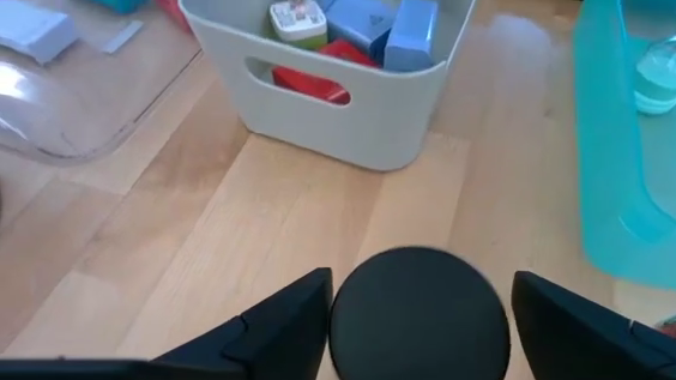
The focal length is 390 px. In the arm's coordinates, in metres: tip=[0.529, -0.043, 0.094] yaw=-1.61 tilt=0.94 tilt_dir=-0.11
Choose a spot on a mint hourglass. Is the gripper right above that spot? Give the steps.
Mint hourglass: pixel (663, 71)
Going straight down, the gripper lands at: (420, 286)
Offset right in the image ≈ 0.189 m
Offset up in the image ≈ 0.189 m
Image right, in the arm's axes = (cos(yaw), sin(yaw)) = (cos(-1.61), sin(-1.61)) = (-0.039, -0.999)
Image up, in the arm's axes = (-sin(yaw), cos(yaw)) = (0.999, -0.039)
Move = offset right · image right + offset up · image up = 0.189 · (-0.039, -0.999) + 0.189 · (0.999, -0.039) = (0.181, -0.196) m
New position = tip + move = (0.529, -0.043) + (0.181, -0.196) = (0.710, -0.239) m
Distance to move = √(0.181² + (-0.196)²) = 0.267 m
Lined up (within 0.02 m)? 0.267 ≥ 0.02, so no
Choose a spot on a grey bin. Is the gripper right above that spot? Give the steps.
Grey bin: pixel (345, 119)
Going straight down, the gripper lands at: (420, 286)
Offset right in the image ≈ -0.027 m
Offset up in the image ≈ 0.114 m
Image right, in the arm's axes = (cos(yaw), sin(yaw)) = (cos(-1.61), sin(-1.61)) = (-0.039, -0.999)
Image up, in the arm's axes = (-sin(yaw), cos(yaw)) = (0.999, -0.039)
Move = offset right · image right + offset up · image up = -0.027 · (-0.039, -0.999) + 0.114 · (0.999, -0.039) = (0.115, 0.023) m
New position = tip + move = (0.529, -0.043) + (0.115, 0.023) = (0.644, -0.020) m
Distance to move = √(0.115² + 0.023²) = 0.117 m
Lined up (within 0.02 m)? 0.117 ≥ 0.02, so no
